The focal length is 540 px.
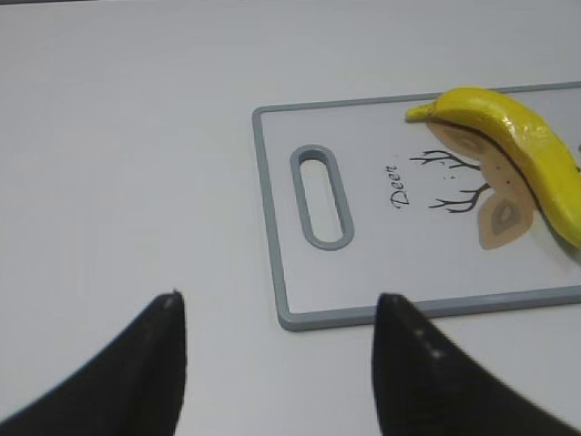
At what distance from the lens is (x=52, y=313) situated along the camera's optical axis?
38.3 centimetres

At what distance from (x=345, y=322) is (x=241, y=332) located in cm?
7.2

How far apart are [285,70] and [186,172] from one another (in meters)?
0.165

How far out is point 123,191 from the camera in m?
0.451

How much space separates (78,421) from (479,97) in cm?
46.4

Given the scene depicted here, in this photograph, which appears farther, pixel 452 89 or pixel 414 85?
pixel 414 85

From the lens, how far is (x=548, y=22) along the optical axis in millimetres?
599

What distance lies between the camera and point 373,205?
17.25 inches

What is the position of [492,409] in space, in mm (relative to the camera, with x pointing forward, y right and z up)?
(79, 28, -27)

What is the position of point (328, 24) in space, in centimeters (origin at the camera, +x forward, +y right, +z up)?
(59.9, 4.3, 21.5)

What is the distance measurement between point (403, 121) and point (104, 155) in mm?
271

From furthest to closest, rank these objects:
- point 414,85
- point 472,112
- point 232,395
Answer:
point 414,85 → point 472,112 → point 232,395

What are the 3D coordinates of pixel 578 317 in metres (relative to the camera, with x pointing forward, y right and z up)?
(0.389, 0.197, -0.068)

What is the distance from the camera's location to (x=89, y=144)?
48.5 centimetres

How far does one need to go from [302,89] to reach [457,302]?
0.257 meters

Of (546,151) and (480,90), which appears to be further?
(480,90)

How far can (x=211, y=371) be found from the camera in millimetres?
359

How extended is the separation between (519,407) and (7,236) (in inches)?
16.81

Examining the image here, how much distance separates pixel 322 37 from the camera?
1.923ft

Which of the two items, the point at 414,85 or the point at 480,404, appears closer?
the point at 480,404

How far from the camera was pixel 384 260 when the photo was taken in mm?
407

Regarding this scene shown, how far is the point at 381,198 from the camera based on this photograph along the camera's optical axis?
0.443 meters

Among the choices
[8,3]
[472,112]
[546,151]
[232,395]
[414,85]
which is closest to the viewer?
[232,395]
